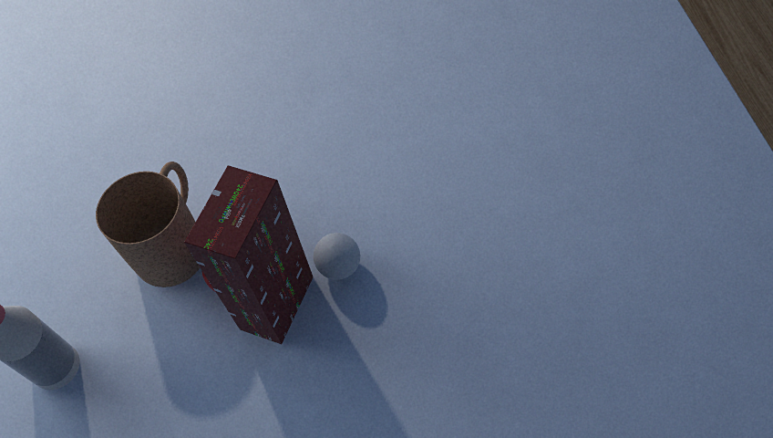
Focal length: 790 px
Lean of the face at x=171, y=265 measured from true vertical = 1°
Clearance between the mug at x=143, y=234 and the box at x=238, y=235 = 84mm
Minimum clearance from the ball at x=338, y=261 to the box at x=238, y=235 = 7mm
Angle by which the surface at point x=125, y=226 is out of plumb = 1°
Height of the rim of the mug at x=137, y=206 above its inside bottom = 114mm
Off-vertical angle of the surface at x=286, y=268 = 0°
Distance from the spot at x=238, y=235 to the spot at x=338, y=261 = 196mm
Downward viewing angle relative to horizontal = 60°
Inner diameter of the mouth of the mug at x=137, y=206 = 94mm
